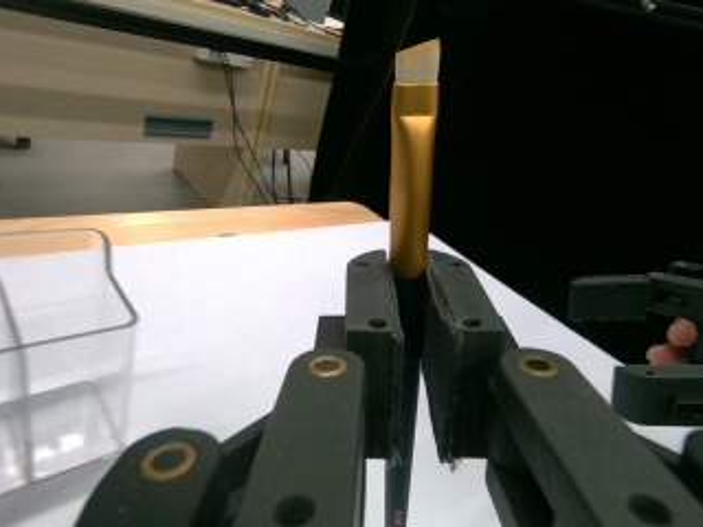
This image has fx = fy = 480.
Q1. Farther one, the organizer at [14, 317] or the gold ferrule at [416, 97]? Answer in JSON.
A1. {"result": "organizer"}

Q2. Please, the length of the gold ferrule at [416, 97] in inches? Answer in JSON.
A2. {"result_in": 1.5}

